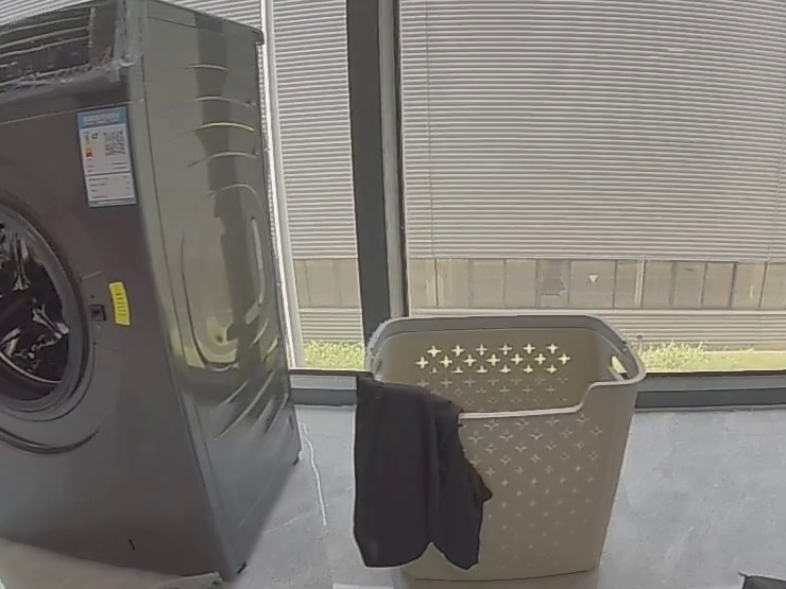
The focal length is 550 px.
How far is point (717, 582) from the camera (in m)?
0.773
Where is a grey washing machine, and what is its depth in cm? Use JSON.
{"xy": [84, 275], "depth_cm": 60.1}
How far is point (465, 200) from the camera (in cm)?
118.1
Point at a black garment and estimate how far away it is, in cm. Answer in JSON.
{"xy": [416, 470], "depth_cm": 67.3}
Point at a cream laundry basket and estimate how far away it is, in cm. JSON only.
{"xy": [522, 437], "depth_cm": 69.9}
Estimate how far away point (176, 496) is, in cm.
70.3
